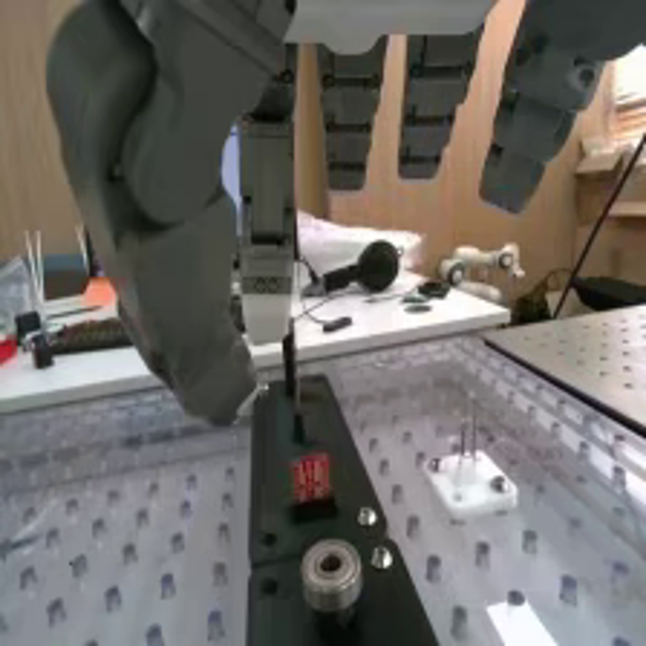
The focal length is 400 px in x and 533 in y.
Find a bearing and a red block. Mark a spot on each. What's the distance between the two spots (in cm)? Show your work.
Bearing: at (333, 578), depth ≈ 14.8 cm
Red block: at (312, 480), depth ≈ 20.8 cm
Offset in the image plane ≈ 1.4 cm
Depth offset = 20.8 − 14.8 = 6.0 cm
Straight-line distance = √(offset in the image plane² + depth offset²) = √(1.4² + 6.0²) = 6.2 cm
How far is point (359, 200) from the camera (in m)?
2.588
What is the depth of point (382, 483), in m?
0.236
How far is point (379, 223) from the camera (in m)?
2.640
